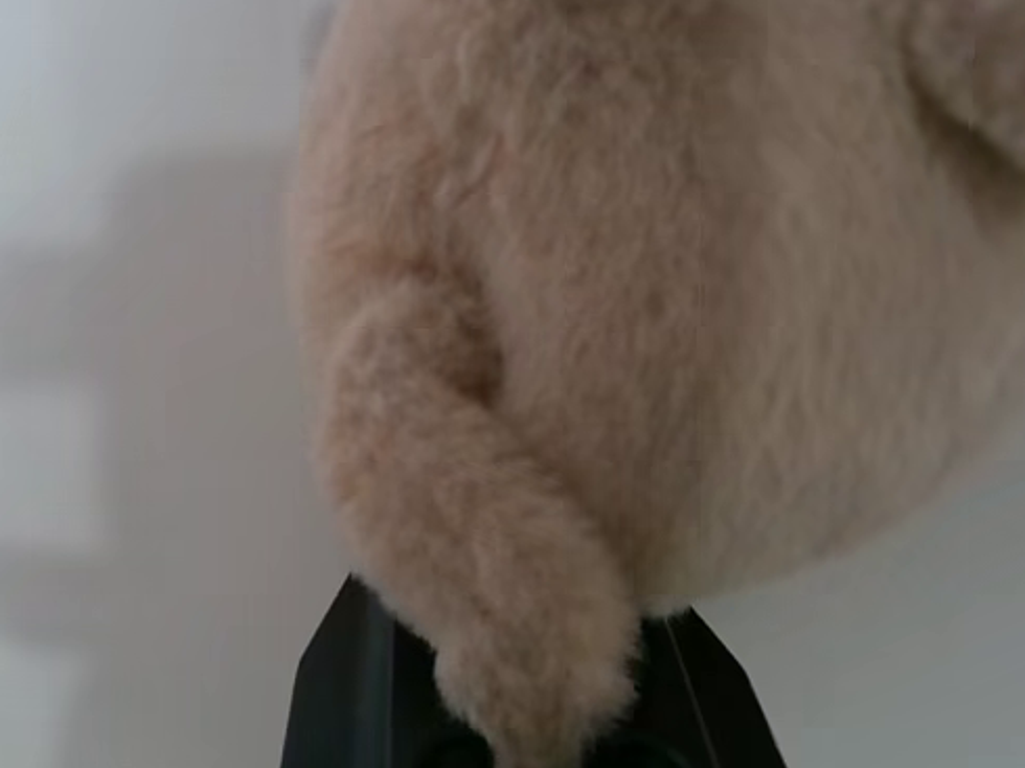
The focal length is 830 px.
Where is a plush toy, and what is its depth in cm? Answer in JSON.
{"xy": [496, 637], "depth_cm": 5.9}
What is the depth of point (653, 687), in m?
0.061
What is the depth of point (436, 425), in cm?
6.0
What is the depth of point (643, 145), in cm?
6.0
